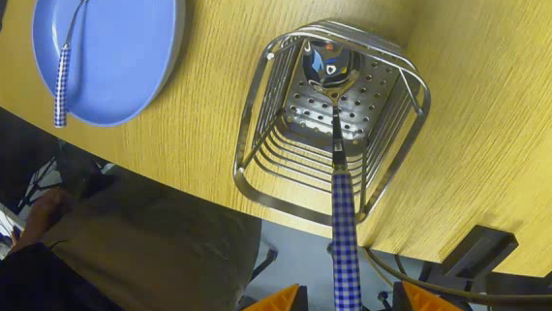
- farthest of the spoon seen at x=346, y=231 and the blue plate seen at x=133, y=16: blue plate
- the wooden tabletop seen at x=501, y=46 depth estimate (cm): 16.8
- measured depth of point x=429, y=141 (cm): 22.5
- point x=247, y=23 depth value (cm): 21.9
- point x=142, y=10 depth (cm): 22.6
